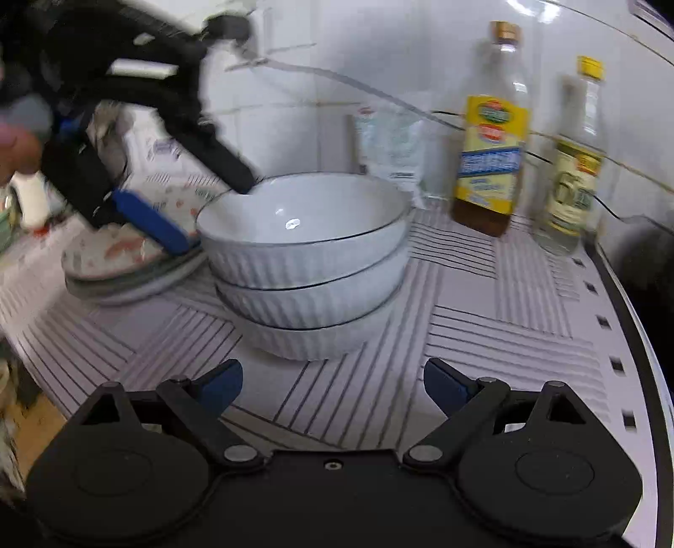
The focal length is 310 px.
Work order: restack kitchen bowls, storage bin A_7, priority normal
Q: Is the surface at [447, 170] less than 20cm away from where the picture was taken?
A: no
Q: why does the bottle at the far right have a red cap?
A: It doesn't, the cap on that bottle is yellow.
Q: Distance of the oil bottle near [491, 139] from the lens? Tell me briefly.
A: Maybe 29.0cm.
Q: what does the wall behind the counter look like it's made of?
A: glazed white tile
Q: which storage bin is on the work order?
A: A_7
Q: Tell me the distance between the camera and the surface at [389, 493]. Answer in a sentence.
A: I'd say 4.7cm.
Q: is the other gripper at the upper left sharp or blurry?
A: blurry
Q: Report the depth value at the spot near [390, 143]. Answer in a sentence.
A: It's about 36.5cm away.
